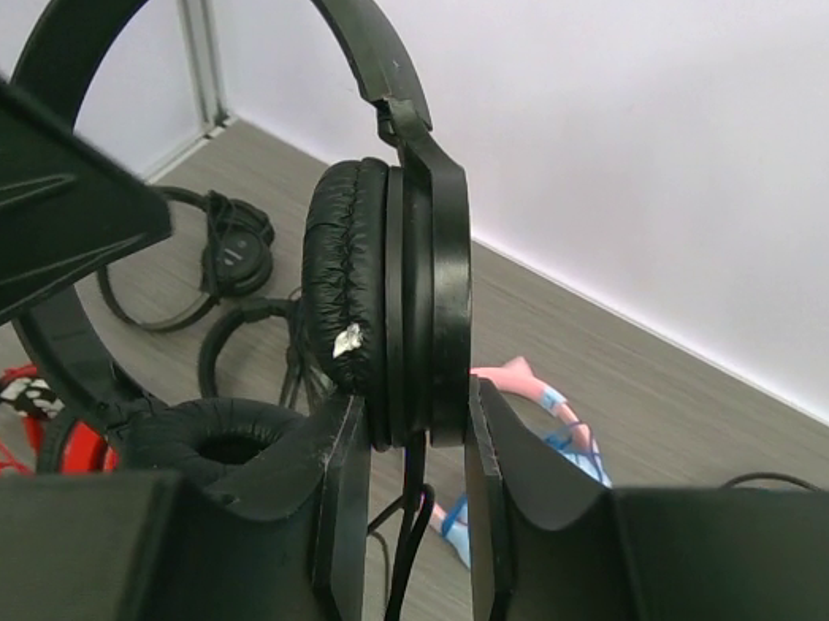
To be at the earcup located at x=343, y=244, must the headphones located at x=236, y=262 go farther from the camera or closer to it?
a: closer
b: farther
a: closer
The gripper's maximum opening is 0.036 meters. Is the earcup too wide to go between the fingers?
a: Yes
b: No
b: No
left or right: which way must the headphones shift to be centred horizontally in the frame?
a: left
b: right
b: right
